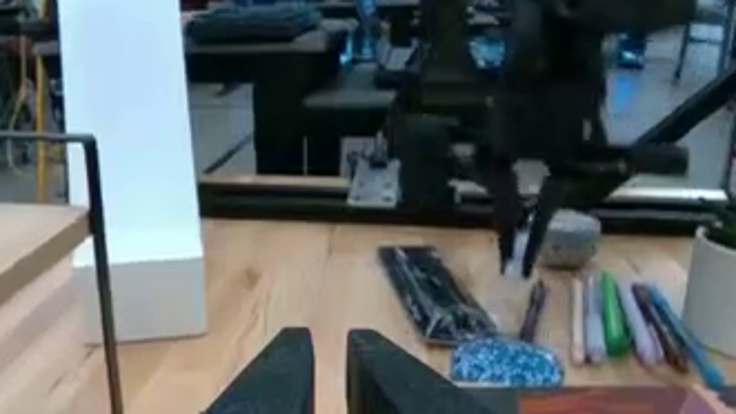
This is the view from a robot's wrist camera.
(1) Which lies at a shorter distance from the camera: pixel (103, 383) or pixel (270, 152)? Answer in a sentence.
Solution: Of pixel (270, 152) and pixel (103, 383), the one nearer the lens is pixel (103, 383).
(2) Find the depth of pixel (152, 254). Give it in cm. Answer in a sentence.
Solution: Seen from the camera, pixel (152, 254) lies at a depth of 49.5cm.
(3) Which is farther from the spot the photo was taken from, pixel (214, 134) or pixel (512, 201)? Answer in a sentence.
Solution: Between pixel (214, 134) and pixel (512, 201), the more distant from the lens is pixel (214, 134).
